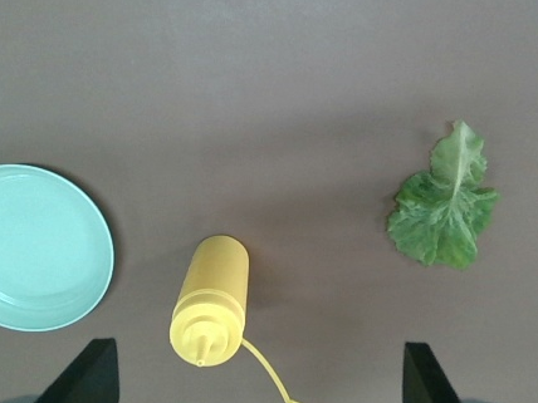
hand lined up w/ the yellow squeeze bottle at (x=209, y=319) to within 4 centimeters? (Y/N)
N

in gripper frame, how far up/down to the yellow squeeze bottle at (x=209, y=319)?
8.5 centimeters down

